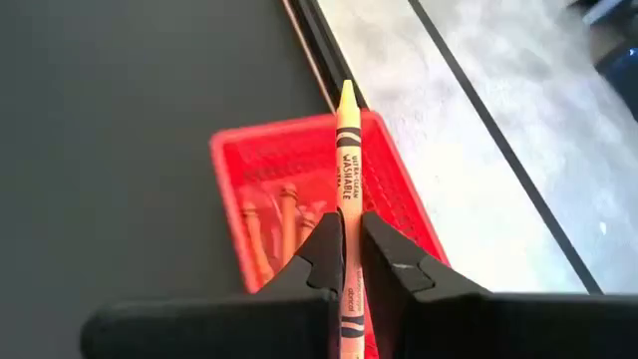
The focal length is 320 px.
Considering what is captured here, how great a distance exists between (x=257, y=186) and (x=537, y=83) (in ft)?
6.327

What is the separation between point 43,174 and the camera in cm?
20.2

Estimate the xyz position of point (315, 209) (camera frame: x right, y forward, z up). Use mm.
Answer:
(-2, 237, -22)

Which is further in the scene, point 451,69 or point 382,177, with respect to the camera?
point 451,69

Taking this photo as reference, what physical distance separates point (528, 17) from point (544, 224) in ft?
4.486

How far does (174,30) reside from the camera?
0.889 ft

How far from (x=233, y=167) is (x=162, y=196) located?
0.055 meters

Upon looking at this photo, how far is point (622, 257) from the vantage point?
132.9 centimetres

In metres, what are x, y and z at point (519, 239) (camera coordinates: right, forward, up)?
(0.769, 1.226, -0.228)

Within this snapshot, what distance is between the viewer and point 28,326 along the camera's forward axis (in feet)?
0.561

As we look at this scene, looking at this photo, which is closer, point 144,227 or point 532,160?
point 144,227

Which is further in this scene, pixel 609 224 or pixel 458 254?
pixel 609 224

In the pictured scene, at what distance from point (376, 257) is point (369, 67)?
1436mm

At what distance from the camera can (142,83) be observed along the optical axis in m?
0.244

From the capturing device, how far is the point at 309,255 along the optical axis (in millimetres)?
76

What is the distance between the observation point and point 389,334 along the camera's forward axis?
2.90 inches

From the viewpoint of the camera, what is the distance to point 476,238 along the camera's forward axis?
117.7 cm

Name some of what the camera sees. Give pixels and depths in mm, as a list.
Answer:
- orange crayon [348, 140]: 111 mm
